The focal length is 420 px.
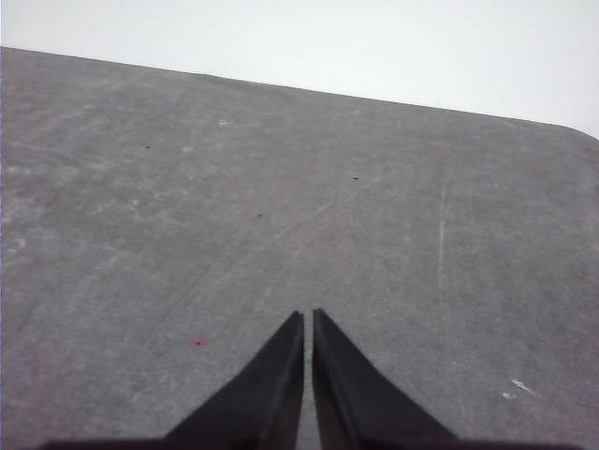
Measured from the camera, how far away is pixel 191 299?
0.280m

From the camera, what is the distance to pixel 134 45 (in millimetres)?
681

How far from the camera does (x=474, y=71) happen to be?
65.5 cm

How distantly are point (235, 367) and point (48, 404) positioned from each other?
93 millimetres

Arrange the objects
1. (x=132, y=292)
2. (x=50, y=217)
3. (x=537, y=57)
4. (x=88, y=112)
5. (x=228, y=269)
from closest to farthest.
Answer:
1. (x=132, y=292)
2. (x=228, y=269)
3. (x=50, y=217)
4. (x=88, y=112)
5. (x=537, y=57)

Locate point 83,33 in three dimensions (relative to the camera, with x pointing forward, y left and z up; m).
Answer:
(0.677, 0.356, 0.303)

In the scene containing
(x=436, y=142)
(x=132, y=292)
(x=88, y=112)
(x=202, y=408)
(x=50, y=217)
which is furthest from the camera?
(x=436, y=142)

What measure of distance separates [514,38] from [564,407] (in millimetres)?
558

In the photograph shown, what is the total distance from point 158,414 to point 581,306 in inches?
11.96

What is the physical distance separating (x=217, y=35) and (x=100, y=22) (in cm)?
18.6

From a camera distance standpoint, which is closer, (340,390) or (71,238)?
(340,390)

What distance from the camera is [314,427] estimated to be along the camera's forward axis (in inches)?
8.56

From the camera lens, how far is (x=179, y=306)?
0.274 meters

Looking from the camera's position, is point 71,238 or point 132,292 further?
point 71,238

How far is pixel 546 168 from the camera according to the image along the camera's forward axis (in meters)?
0.537

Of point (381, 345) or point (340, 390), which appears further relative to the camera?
point (381, 345)

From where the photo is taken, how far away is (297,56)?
66.8 cm

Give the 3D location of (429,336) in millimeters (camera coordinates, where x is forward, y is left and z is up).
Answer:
(278, -79, -73)

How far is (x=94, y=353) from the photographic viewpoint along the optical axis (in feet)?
0.779

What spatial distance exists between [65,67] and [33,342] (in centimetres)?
55.1

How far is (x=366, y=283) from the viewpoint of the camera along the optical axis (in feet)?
1.030

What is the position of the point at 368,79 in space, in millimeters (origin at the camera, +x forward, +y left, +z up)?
(675, -97, 230)

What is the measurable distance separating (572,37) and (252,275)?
609 mm
